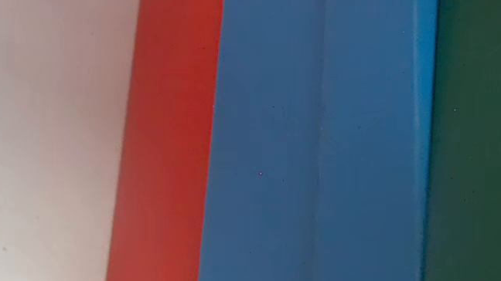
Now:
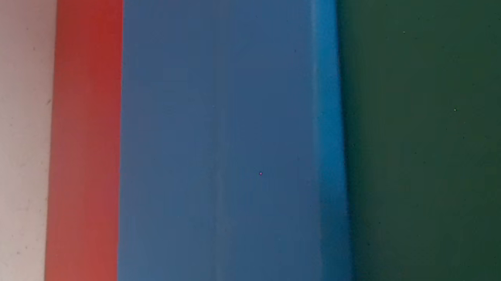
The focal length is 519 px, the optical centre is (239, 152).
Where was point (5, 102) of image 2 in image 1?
[81, 147]
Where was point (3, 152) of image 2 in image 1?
[75, 192]
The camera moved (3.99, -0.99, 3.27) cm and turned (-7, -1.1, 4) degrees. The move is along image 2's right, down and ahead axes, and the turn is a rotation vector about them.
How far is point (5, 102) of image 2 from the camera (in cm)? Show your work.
Match in image 1: (81, 147)
Lens distortion: small
With the camera's turn undone = (81, 147) rotated by (7, 1.1, -4) degrees = (89, 94)
Shift in x = 89 - 5 = 84 px
Pixels from centre = 89 - 239 = -150 px
Depth = (focal length * move right - pixels from centre * move ahead) / shift = (519 * 3.99 - (-150) * 3.27) / 84 = (2070.81 - (-490.5)) / 84 = 2561.31 / 84 = 30.5 cm
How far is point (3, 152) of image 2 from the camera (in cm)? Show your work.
Match in image 1: (75, 192)
Lens distortion: small
With the camera's turn undone = (75, 192) rotated by (7, 1.1, -4) degrees = (87, 139)
Shift in x = 87 - 3 = 84 px
Pixels from centre = 87 - 239 = -152 px
Depth = (focal length * move right - pixels from centre * move ahead) / shift = (519 * 3.99 - (-152) * 3.27) / 84 = (2070.81 - (-497.04)) / 84 = 2567.85 / 84 = 30.6 cm
